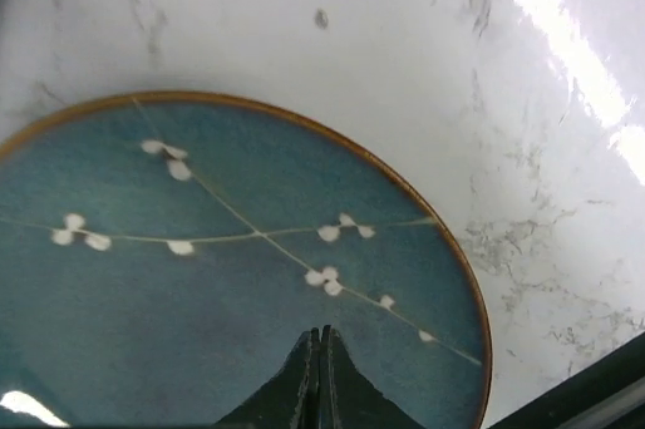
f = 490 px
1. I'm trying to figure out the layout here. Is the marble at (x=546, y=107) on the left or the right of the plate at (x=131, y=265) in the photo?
right
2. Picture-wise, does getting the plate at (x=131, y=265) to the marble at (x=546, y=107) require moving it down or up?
up
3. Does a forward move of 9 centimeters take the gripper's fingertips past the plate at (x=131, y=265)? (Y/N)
Y.
